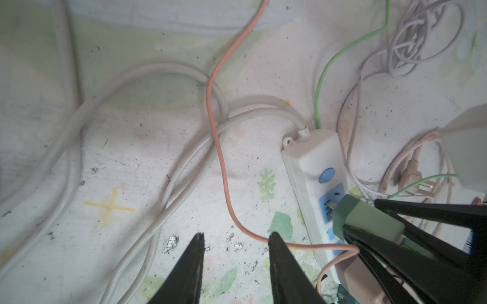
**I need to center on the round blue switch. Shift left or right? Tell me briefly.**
My answer: right.

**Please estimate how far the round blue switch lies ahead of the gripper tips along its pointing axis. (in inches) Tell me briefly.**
Still 3.1 in.

